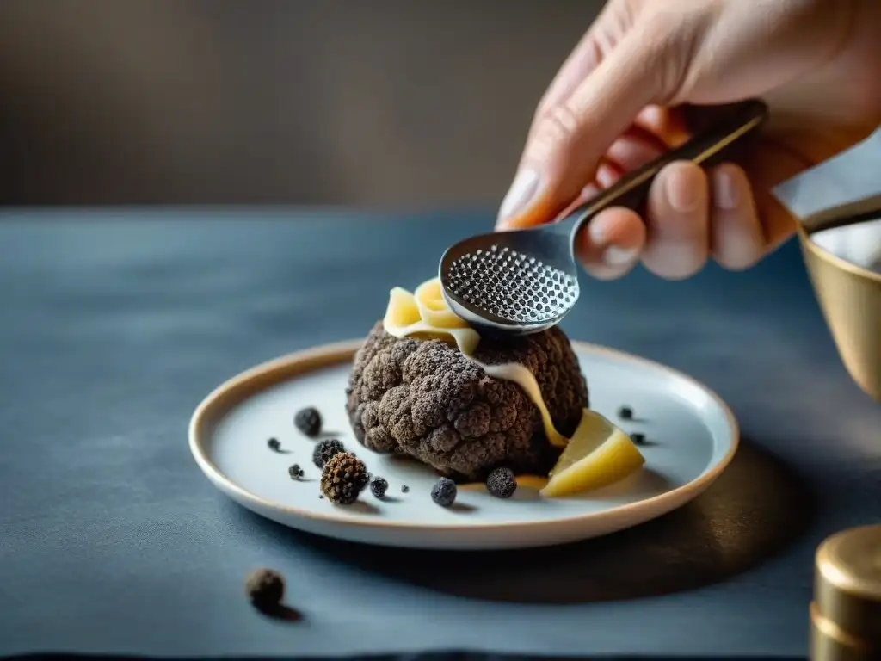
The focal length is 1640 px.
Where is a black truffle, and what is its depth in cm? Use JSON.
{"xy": [463, 402], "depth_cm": 48.8}
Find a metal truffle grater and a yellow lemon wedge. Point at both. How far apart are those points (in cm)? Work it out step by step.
Metal truffle grater: pixel (545, 253), depth ≈ 53.5 cm
Yellow lemon wedge: pixel (593, 458), depth ≈ 47.7 cm
Offset in the image plane ≈ 6.3 cm
Depth offset = 53.5 - 47.7 = 5.8 cm
Distance = √(offset in the image plane² + depth offset²) = √(6.3² + 5.8²) = 8.6 cm
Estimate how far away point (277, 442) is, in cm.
50.6
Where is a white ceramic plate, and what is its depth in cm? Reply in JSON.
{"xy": [476, 514], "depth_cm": 46.2}
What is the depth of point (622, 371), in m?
0.568
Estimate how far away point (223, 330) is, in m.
0.665
